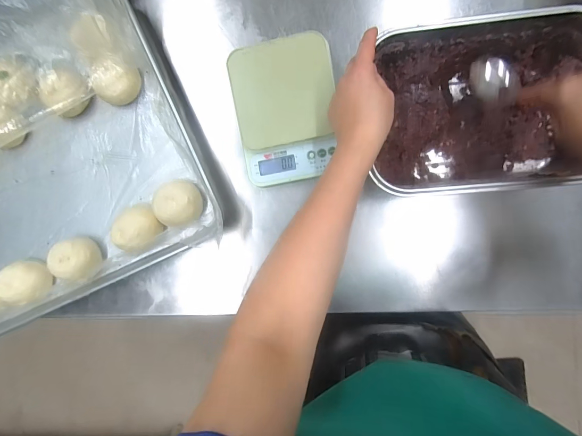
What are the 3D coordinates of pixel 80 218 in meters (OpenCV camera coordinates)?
(-0.331, 0.000, 0.504)

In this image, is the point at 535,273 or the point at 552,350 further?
the point at 552,350

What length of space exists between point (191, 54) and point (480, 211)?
0.493 metres

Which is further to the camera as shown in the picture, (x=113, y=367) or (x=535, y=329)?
(x=113, y=367)

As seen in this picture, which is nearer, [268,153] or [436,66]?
[436,66]

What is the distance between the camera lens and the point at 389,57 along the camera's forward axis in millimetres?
395

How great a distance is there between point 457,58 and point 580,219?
28.2 cm

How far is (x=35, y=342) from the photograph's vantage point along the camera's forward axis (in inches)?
55.37

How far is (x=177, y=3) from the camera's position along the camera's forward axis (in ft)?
1.584

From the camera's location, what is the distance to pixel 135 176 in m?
0.487

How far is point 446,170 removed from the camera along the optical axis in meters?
0.446

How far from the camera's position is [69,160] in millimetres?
503

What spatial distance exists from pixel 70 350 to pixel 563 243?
181.7 centimetres

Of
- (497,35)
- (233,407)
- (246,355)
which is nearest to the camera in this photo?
(233,407)

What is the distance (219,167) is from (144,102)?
147 mm

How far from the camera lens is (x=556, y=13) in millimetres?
340

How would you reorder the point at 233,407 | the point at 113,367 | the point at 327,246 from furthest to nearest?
the point at 113,367, the point at 327,246, the point at 233,407

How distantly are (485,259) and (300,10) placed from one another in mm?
459

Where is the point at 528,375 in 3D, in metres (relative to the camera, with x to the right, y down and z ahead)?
(1.010, 0.670, 1.300)

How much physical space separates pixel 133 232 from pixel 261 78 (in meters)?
0.285

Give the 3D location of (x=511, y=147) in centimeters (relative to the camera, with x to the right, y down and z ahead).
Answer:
(30.1, -9.7, 41.3)

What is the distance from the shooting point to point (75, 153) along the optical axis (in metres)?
0.502

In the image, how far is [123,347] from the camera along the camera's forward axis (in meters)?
1.589
